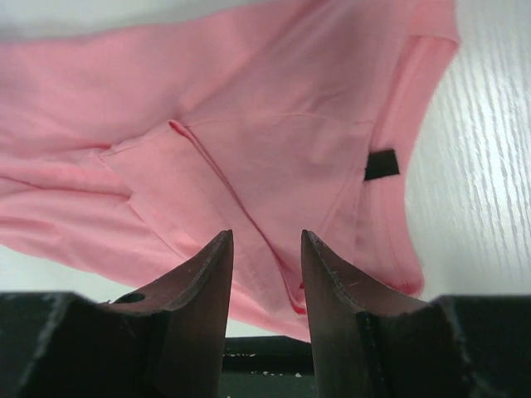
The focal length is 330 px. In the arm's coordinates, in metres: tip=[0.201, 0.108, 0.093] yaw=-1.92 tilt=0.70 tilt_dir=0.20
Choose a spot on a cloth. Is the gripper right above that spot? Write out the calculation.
Cloth: pixel (152, 138)
Going straight down, the gripper lands at: (312, 196)
Error right in the image ~ -0.119 m
Error up in the image ~ 0.034 m
Image right, in the arm's axes = (cos(yaw), sin(yaw)) = (cos(-1.92), sin(-1.92)) = (-0.342, -0.940)
Image up, in the arm's axes = (-sin(yaw), cos(yaw)) = (0.940, -0.342)
Move = error right * image right + error up * image up = -0.119 * (-0.342, -0.940) + 0.034 * (0.940, -0.342) = (0.073, 0.100) m
Target = tip + move = (0.201, 0.108) + (0.073, 0.100) = (0.274, 0.208) m
Distance to move = sqrt(0.073**2 + 0.100**2) = 0.124 m
Lined up (within 0.02 m)? 0.124 >= 0.02, so no
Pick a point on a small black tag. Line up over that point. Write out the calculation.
Small black tag: pixel (382, 163)
Going straight down, the gripper lands at: (312, 196)
Error right in the image ~ 0.041 m
Error up in the image ~ 0.025 m
Image right, in the arm's axes = (cos(yaw), sin(yaw)) = (cos(-1.92), sin(-1.92)) = (-0.342, -0.940)
Image up, in the arm's axes = (-sin(yaw), cos(yaw)) = (0.940, -0.342)
Move = error right * image right + error up * image up = 0.041 * (-0.342, -0.940) + 0.025 * (0.940, -0.342) = (0.009, -0.047) m
Target = tip + move = (0.201, 0.108) + (0.009, -0.047) = (0.210, 0.061) m
Distance to move = sqrt(0.009**2 + (-0.047)**2) = 0.048 m
Lined up before moving (within 0.02 m)? 0.048 >= 0.02, so no
